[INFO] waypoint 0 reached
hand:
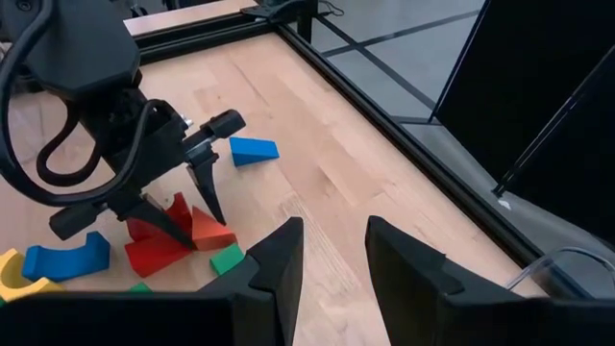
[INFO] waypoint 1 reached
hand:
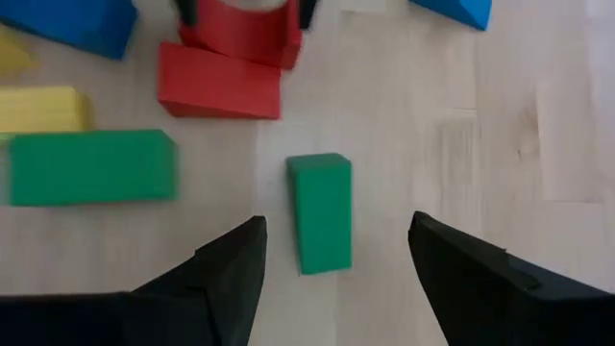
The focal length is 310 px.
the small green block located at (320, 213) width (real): 1.2 inches
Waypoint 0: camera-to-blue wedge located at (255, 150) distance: 15.9 inches
